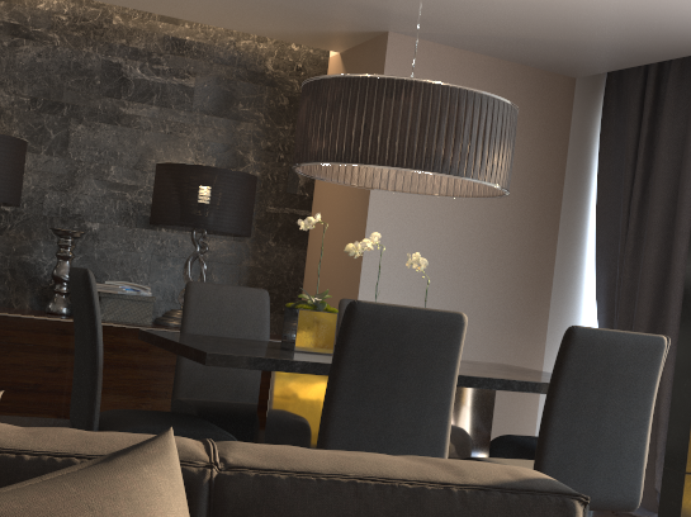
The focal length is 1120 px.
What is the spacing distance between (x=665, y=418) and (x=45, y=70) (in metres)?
4.07

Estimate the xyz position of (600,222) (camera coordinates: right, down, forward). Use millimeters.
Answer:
(1616, -229, 7000)

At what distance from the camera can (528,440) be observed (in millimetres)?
4359

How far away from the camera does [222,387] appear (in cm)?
475

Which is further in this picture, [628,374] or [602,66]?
[602,66]

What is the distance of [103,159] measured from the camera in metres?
6.77

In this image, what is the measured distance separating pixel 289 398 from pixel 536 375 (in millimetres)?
942

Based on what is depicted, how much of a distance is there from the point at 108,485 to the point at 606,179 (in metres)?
5.74

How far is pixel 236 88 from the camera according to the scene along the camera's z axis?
707 centimetres

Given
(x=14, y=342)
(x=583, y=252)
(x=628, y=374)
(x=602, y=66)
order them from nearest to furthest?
1. (x=628, y=374)
2. (x=14, y=342)
3. (x=602, y=66)
4. (x=583, y=252)

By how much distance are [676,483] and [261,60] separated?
5292mm

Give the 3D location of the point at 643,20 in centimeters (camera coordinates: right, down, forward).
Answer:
(148, -118, 550)

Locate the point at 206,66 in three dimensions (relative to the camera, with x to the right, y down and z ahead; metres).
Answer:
(-0.85, -1.18, 7.00)

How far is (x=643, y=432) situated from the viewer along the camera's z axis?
341 cm

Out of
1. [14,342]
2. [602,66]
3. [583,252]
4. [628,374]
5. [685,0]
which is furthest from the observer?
[583,252]

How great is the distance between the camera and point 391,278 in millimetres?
6415

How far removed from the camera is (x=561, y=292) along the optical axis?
6944 mm

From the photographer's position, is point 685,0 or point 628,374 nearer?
point 628,374

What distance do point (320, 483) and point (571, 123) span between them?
537cm

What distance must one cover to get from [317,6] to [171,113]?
1336 mm

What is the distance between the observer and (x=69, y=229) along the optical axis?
6.71 m

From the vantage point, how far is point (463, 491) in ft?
6.54

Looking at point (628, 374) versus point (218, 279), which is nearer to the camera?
point (628, 374)
